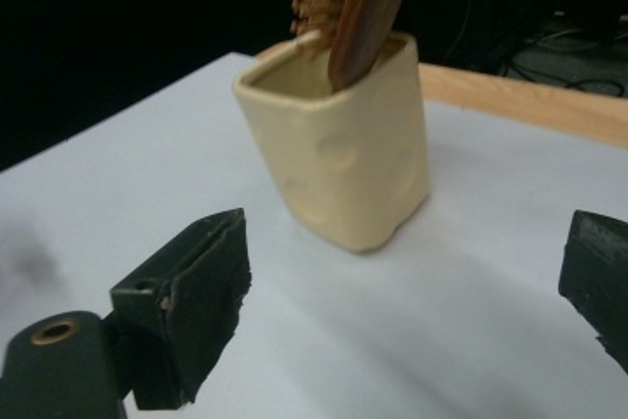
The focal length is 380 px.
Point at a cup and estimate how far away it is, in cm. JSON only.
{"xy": [346, 149], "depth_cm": 18.3}
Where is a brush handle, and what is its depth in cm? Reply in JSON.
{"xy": [360, 34], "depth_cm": 15.1}
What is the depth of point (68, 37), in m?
0.93
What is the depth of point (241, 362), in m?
0.21
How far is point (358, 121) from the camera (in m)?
0.18
